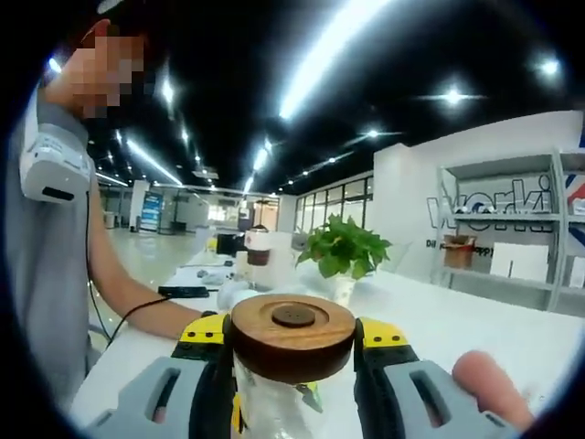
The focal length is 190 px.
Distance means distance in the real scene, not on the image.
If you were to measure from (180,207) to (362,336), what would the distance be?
21.364ft

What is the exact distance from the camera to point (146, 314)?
0.249 meters

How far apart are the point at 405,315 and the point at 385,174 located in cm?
316.5

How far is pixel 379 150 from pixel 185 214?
5.660 m

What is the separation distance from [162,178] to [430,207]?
279.91 inches

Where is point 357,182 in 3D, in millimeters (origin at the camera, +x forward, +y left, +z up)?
(4781, -1490, 1121)

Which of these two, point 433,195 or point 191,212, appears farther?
point 191,212

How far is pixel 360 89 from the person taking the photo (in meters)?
2.022

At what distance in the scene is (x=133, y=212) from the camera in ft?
15.226

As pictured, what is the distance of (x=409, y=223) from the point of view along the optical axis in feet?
8.942

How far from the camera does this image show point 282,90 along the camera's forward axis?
6.996ft

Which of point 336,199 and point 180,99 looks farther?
point 336,199

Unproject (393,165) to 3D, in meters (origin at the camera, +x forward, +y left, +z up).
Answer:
(2.985, -1.625, 1.058)

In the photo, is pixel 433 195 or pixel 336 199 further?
pixel 336 199

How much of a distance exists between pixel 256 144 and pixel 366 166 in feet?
8.600

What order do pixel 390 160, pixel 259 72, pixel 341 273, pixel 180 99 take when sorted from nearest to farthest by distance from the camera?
pixel 341 273 → pixel 259 72 → pixel 180 99 → pixel 390 160

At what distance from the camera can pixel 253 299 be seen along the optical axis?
0.116 meters

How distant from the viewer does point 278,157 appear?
4396 millimetres

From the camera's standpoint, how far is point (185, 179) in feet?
17.373

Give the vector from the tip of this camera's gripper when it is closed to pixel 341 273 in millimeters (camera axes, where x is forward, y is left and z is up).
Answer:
(533, -134, -112)

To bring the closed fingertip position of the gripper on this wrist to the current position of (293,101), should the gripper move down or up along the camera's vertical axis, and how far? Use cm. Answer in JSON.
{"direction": "up", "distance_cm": 162.9}

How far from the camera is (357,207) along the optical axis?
15.442 ft

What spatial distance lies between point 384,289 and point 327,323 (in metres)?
0.796

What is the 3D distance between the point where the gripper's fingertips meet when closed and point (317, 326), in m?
0.032

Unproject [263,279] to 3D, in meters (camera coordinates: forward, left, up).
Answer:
(0.624, 0.122, -0.180)

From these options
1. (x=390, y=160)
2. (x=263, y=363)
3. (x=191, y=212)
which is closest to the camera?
(x=263, y=363)

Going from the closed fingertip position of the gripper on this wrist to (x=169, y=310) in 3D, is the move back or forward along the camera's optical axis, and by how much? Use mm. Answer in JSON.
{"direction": "forward", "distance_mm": 147}
